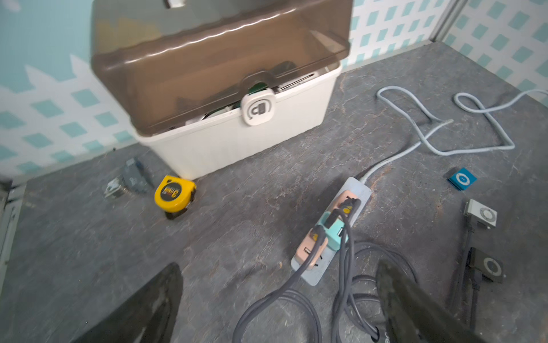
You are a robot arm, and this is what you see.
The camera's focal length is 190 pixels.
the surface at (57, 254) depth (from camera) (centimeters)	30.5
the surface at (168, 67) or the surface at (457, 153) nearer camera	surface at (168, 67)
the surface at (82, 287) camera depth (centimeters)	28.2
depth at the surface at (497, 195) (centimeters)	34.7
